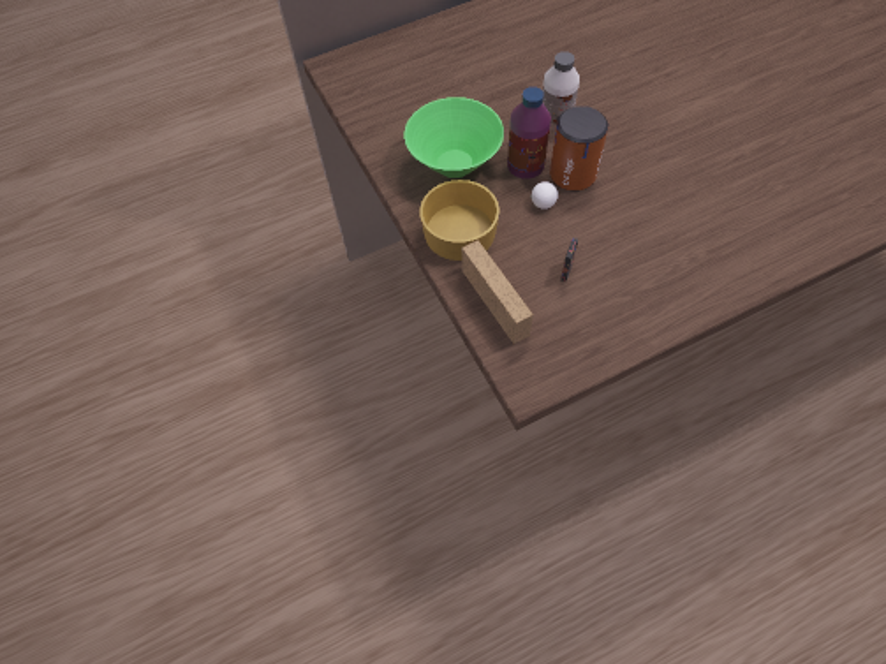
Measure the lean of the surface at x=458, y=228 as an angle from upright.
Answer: 90°
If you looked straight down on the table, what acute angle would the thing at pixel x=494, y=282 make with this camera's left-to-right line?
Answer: 61°
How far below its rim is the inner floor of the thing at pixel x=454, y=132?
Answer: 7 cm
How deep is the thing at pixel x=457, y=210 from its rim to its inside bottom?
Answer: 5 cm
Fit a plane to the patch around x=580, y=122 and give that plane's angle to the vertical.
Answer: 90°
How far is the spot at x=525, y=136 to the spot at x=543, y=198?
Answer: 9 cm
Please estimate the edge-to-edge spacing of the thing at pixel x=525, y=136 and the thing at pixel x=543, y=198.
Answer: 4 cm
